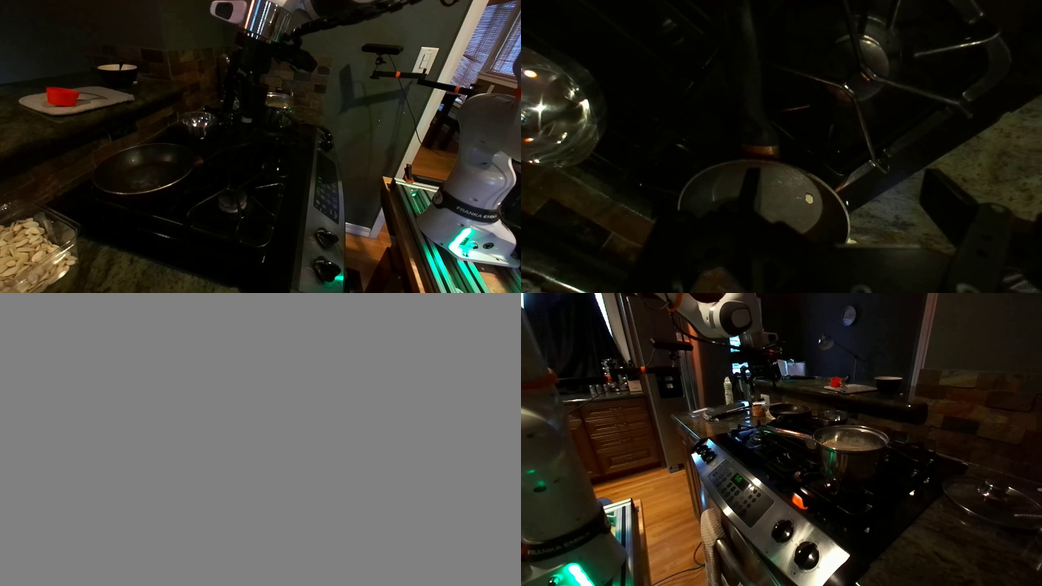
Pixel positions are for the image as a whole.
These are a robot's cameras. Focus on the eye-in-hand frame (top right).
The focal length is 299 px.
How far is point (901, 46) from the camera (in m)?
0.306
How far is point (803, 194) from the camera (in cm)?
36.3
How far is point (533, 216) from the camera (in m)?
0.421
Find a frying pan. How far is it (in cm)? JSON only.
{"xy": [790, 193], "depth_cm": 36.5}
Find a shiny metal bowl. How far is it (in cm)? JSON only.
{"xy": [558, 113], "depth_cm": 28.3}
